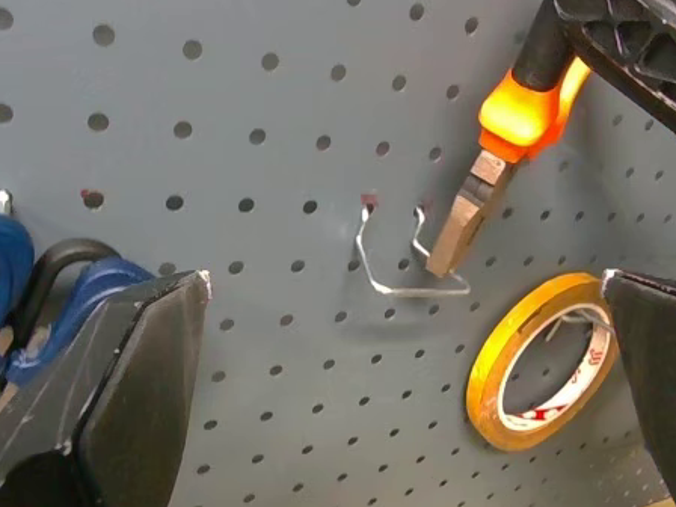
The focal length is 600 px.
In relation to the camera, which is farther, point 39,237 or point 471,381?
point 471,381

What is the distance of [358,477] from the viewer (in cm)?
30.0

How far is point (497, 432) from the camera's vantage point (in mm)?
320

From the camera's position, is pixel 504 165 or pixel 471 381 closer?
pixel 504 165

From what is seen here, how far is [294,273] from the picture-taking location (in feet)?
0.74

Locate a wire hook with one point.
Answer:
[397,258]

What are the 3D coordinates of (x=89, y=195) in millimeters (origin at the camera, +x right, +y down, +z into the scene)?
(-74, -17, 179)

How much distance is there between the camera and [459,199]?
0.21m

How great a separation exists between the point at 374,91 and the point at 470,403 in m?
0.17

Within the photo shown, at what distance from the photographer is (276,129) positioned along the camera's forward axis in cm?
19.6

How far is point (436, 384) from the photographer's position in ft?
0.96

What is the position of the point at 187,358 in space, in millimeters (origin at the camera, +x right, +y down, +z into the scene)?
(-24, 17, 96)

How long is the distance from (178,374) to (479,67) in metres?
0.17

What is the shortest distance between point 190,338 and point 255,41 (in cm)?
11.2

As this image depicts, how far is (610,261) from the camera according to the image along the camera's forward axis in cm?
31.0

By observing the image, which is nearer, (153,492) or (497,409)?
(153,492)

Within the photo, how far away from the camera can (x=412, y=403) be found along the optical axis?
291mm

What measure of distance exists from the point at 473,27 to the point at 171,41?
0.11 meters
